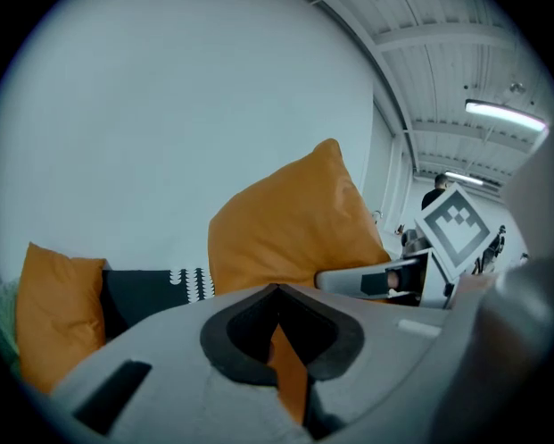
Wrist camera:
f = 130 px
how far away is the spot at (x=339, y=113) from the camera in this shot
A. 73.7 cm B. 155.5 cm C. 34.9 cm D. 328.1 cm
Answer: A
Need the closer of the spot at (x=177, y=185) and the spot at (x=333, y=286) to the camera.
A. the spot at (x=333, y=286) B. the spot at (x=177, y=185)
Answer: A
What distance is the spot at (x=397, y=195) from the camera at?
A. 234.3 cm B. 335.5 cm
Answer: A
